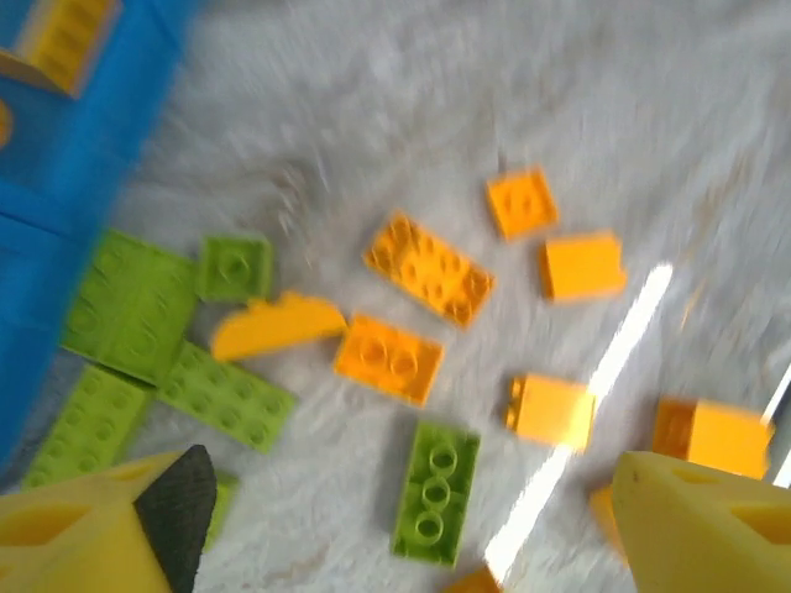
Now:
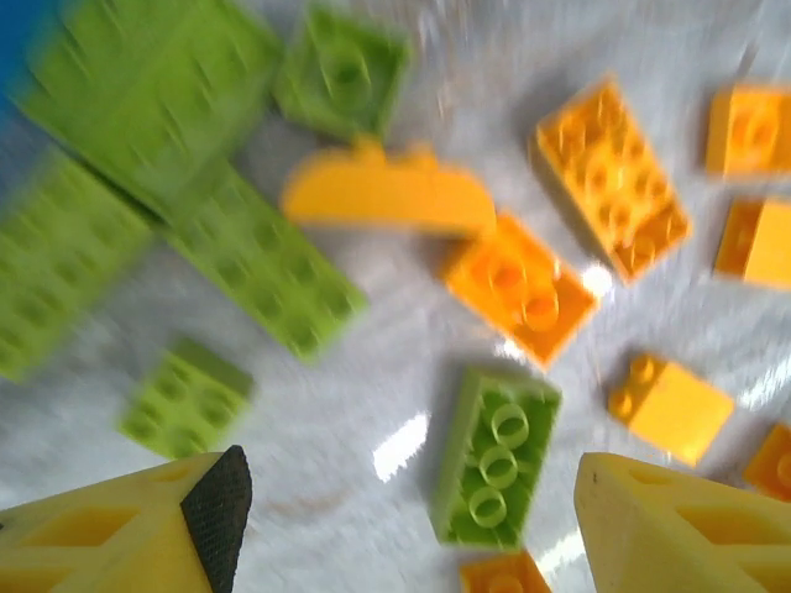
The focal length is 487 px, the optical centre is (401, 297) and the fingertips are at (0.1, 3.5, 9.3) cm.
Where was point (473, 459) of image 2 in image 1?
[416, 491]
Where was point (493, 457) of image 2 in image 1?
[430, 487]
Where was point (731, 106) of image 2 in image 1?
[492, 197]
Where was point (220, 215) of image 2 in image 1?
[184, 371]
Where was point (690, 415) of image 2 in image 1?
[562, 410]
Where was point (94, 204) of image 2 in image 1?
[108, 386]
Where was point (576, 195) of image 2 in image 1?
[402, 287]
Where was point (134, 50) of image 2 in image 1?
[119, 295]
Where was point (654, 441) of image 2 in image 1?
[543, 439]
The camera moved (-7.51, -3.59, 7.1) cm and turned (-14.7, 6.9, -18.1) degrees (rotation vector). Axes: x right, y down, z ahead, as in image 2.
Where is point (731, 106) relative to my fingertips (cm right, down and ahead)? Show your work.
Same point in image 1: (492, 197)
Lens distortion: small
Corrected for the turn = (492, 197) rotated by (14.7, -6.9, 18.1) degrees = (487, 89)
Disparity in x = 487 - 731 = -244 px
Pixels from centre = 487 - 401 = 86 px
Depth = (focal length × move right - pixels from centre × move ahead) / disparity = (487 × (-7.51) - 86 × 7.1) / (-244) = (-3657.37 - 610.6) / (-244) = -4267.97 / (-244) = 17.5 cm
Right of the camera ≈ 12.0 cm
Down from the camera ≈ -7.0 cm
From the fingertips = (right, down, depth) - fingertips = (12.0, -7.0, 17.5) - (0.1, 3.5, 9.3) = (11.9, -10.5, 8.2) cm
Is that point where the fingertips would close? no
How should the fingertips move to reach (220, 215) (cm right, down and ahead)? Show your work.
Same point in image 1: (184, 371)
Lens distortion: small
Corrected for the turn = (184, 371) rotated by (14.7, -6.9, 18.1) degrees = (114, 161)
Disparity in x = 114 - 220 = -106 px
Pixels from centre = 114 - 401 = -287 px
Depth = (focal length × move right - pixels from centre × move ahead) / disparity = (487 × (-7.51) - (-287) × 7.1) / (-106) = (-3657.37 - (-2037.7)) / (-106) = -1619.67 / (-106) = 15.3 cm
Right of the camera = (x - centre x) × depth / focal length = (220 - 401) × 15.3 / 487 = -5.7 cm
Down from the camera = (y - centre y) × depth / focal length = (215 - 297) × 15.3 / 487 = -2.6 cm
From the fingertips = (right, down, depth) - fingertips = (-5.7, -2.6, 15.3) - (0.1, 3.5, 9.3) = (-5.8, -6.1, 6.0) cm
Is that point where the fingertips would close? no
